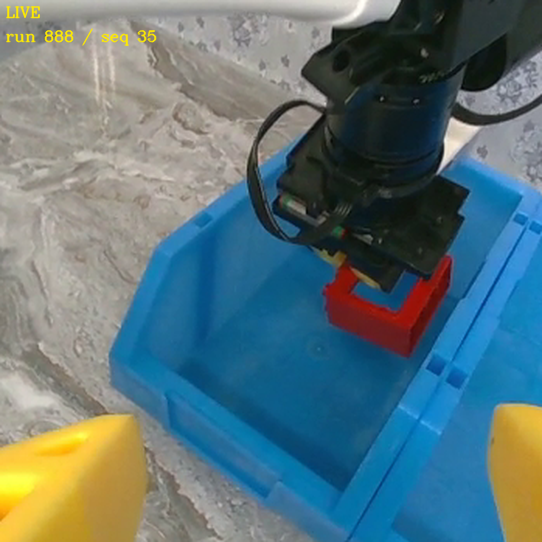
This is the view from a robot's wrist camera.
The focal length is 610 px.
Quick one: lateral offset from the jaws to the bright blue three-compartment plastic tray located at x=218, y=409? Left 2 inches
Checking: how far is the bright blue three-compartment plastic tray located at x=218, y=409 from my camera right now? 12 inches
